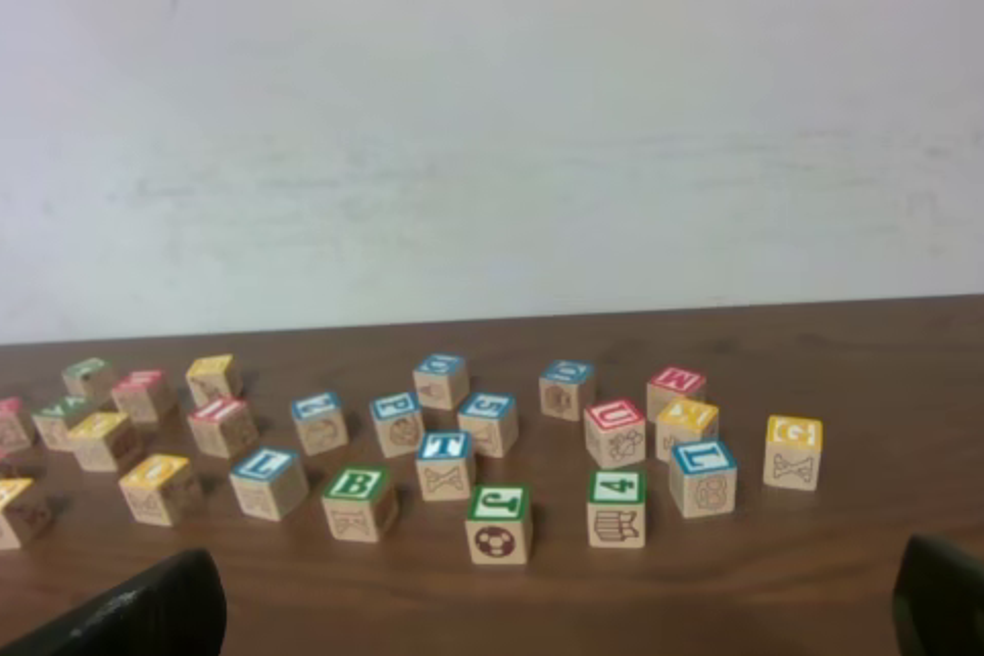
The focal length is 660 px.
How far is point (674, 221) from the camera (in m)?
0.583
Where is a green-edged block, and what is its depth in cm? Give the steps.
Pixel: (501, 501)
Opposite edges: (472, 502), (529, 502)
Span in pixels = 529 − 472 = 57 px
Actual span ≈ 3.0 cm
Distance = focal length × actual span / span in pixels = 660 × 3.0 / 57 = 34.7 cm
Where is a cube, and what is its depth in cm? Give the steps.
Pixel: (360, 499)
Opposite edges: (323, 503), (397, 503)
Span in pixels = 397 − 323 = 74 px
Actual span ≈ 4.1 cm
Distance = focal length × actual span / span in pixels = 660 × 4.1 / 74 = 36.6 cm
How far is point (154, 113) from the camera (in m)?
0.570
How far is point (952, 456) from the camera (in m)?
0.397
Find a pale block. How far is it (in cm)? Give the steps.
Pixel: (486, 415)
Opposite edges: (487, 393), (487, 456)
Span in pixels = 456 − 393 = 63 px
Actual span ≈ 4.2 cm
Distance = focal length × actual span / span in pixels = 660 × 4.2 / 63 = 44.0 cm
